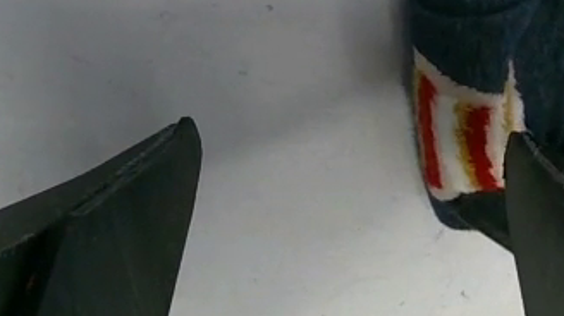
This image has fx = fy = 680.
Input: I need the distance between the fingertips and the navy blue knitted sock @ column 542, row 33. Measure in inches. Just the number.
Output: 3.0
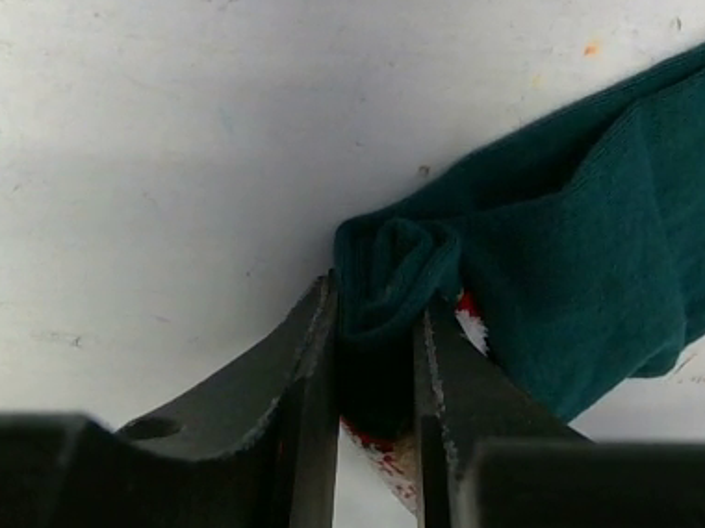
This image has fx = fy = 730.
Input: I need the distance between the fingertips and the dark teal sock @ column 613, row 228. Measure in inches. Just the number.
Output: 2.3
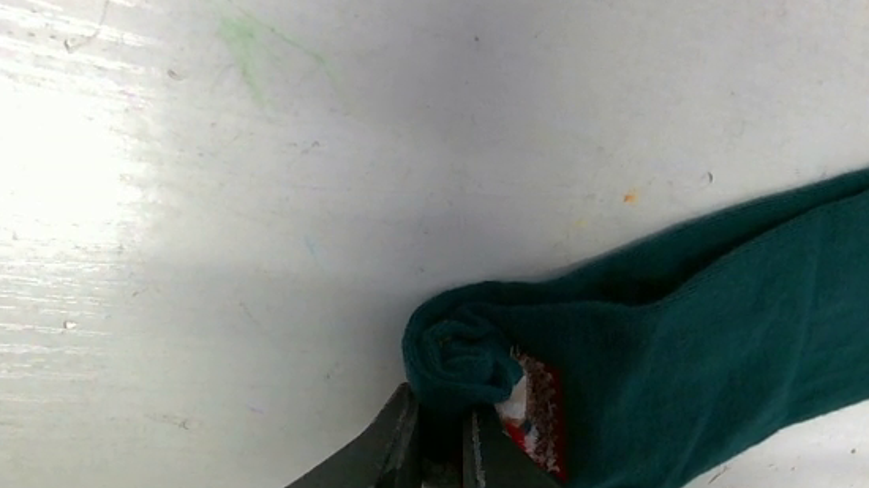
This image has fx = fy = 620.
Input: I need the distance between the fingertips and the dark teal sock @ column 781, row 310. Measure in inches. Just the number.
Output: 3.9
